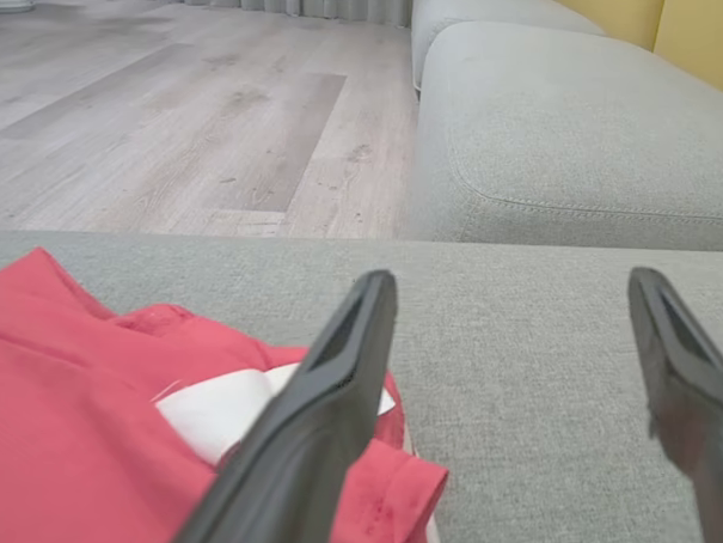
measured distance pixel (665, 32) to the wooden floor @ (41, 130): 1.6 m.
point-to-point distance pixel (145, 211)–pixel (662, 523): 1.2 m.
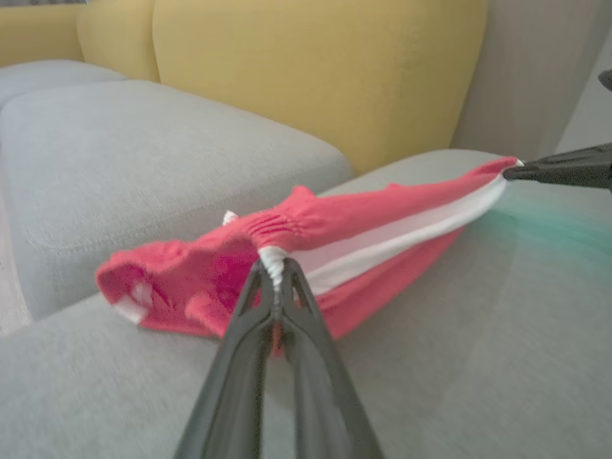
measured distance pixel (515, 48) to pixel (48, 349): 0.9 m.
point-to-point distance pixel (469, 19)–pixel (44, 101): 1.1 m.
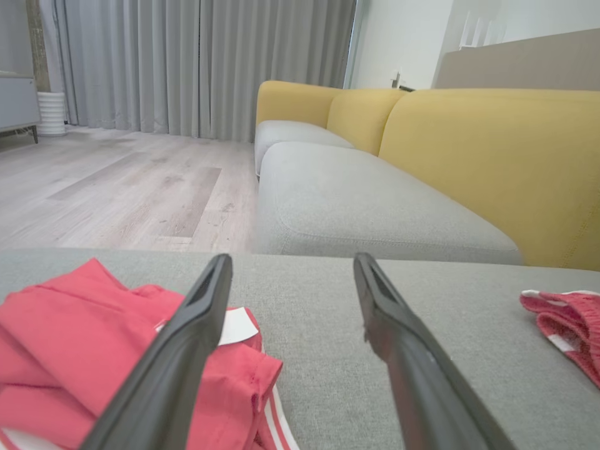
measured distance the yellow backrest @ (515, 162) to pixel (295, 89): 2.2 m.
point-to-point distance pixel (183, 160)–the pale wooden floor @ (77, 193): 1.0 m.
